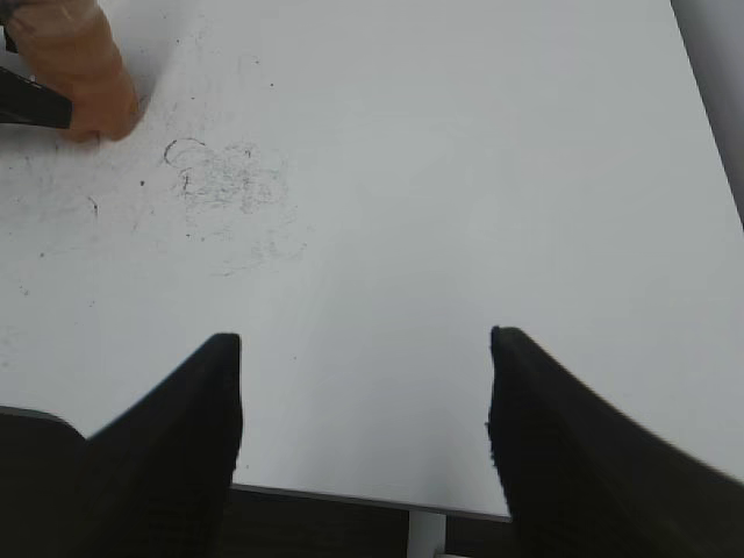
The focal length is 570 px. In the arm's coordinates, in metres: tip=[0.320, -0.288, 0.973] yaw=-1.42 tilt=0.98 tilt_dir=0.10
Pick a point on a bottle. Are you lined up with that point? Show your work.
Bottle: pixel (63, 37)
Spot straight below the gripper: (335, 516)
Gap right in the picture: about -0.165 m
Gap up in the picture: about 0.248 m
Picture right, in the arm's axes = (cos(yaw), sin(yaw)) = (cos(-1.42), sin(-1.42)) = (0.150, -0.989)
Picture up, in the arm's axes = (-sin(yaw), cos(yaw)) = (0.989, 0.150)
Move = gap right * picture right + gap up * picture up = -0.165 * (0.150, -0.989) + 0.248 * (0.989, 0.150) = (0.221, 0.200) m
Goal = tip + move = (0.320, -0.288) + (0.221, 0.200) = (0.541, -0.088) m
Distance to move = sqrt(0.221^2 + 0.200^2) = 0.298 m
Lined up (within 0.02 m)? 0.298 >= 0.02, so no
